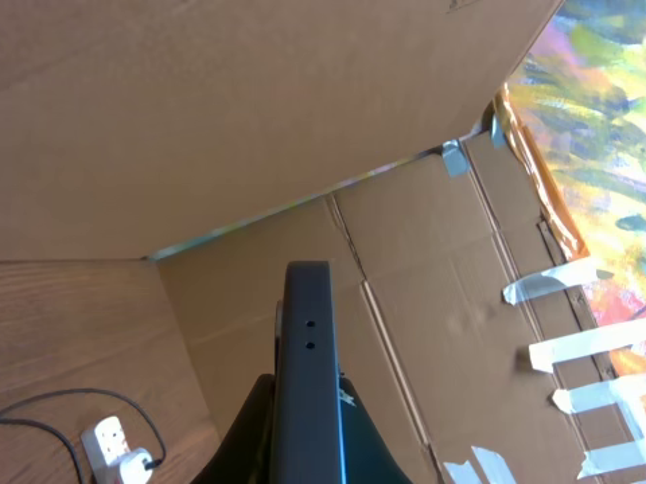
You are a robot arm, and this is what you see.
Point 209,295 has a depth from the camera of 101 centimetres.
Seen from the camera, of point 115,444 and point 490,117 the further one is point 490,117.
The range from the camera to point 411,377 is 95 centimetres.
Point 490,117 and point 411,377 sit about 60 centimetres from each other.
